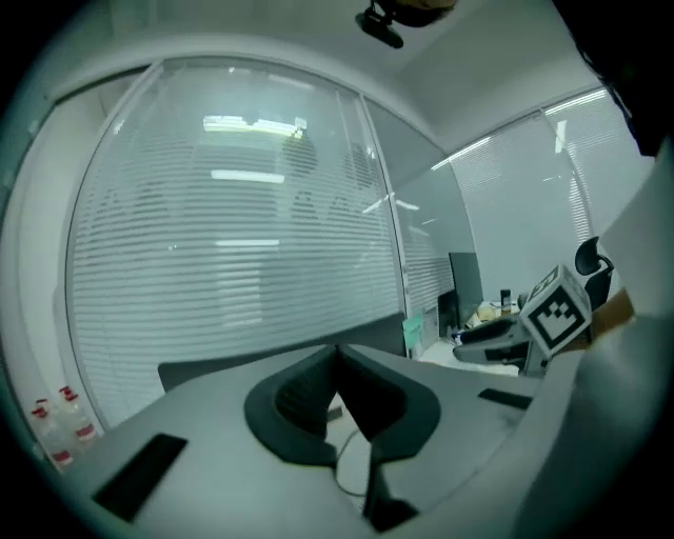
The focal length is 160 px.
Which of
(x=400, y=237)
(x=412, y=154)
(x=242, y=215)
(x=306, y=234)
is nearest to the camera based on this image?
(x=242, y=215)

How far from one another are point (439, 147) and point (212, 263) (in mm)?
2432

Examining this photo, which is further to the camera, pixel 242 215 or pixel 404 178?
pixel 404 178

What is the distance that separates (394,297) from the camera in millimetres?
696

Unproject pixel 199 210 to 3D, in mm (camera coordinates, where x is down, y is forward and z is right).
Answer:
(-177, 373, -416)

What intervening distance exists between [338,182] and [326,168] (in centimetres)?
7.9

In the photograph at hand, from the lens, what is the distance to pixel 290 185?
1.739ft

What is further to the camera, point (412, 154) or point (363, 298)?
point (412, 154)

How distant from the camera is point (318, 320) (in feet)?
1.664

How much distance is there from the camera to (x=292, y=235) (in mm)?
511

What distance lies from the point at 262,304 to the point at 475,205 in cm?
210.6

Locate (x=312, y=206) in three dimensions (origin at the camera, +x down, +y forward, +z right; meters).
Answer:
(-0.231, 0.563, -0.095)

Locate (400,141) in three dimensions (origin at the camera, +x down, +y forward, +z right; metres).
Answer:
(-0.996, 0.998, 0.490)

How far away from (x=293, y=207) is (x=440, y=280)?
3.180 feet

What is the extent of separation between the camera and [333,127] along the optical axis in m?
0.685

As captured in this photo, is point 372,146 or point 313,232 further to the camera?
point 372,146

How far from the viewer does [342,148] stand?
0.690 metres

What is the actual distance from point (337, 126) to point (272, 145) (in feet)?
1.426

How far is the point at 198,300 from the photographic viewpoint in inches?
13.67

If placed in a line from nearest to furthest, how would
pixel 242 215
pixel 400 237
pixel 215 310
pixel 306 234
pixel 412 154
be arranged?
pixel 215 310
pixel 242 215
pixel 306 234
pixel 400 237
pixel 412 154

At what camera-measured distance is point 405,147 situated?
1.016 m

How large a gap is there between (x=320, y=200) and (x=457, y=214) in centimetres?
147.9

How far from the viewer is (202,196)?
0.380 metres
